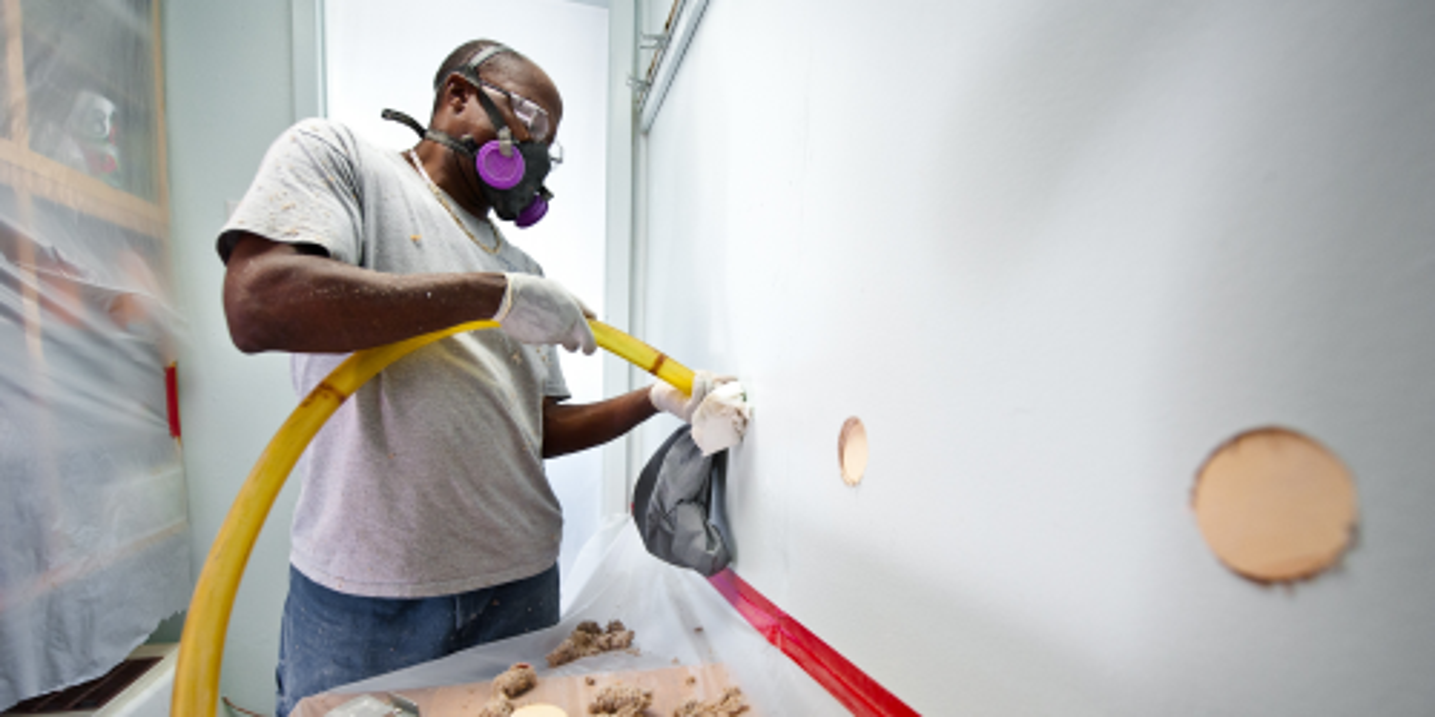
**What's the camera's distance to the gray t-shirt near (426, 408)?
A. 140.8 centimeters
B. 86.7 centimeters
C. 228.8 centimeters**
B.

